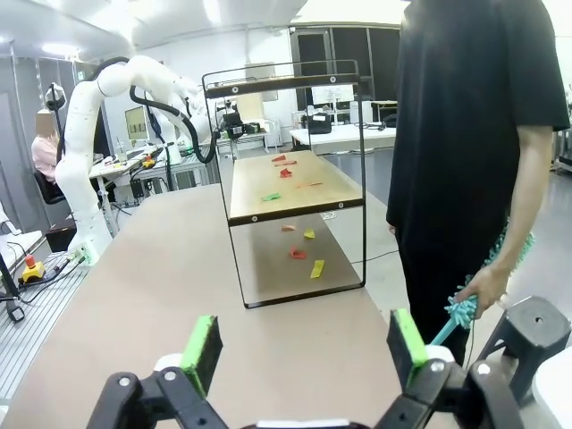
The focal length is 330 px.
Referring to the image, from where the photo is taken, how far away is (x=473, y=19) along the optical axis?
1.335 ft

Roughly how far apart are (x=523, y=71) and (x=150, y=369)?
746 millimetres

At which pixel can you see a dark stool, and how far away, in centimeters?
(532, 331), 84.4 centimeters

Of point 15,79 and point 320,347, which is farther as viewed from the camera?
point 15,79

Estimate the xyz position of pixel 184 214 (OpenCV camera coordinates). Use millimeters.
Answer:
(-298, -31, 1035)

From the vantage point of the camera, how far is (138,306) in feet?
1.940

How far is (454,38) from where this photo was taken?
45.5cm

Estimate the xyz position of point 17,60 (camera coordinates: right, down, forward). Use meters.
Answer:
(-3.200, -2.019, 2.704)

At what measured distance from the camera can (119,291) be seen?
650 mm

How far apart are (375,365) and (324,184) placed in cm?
30.0

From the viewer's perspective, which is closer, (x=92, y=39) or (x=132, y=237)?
(x=132, y=237)

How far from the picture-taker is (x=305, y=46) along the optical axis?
4.963m

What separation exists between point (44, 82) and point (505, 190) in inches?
195.57

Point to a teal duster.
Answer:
[465, 308]

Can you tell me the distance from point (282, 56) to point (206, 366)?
5280 millimetres

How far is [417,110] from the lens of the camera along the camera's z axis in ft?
1.968

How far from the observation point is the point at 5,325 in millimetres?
711

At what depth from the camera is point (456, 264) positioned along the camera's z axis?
2.051 ft

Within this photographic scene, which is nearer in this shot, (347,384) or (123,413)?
(123,413)
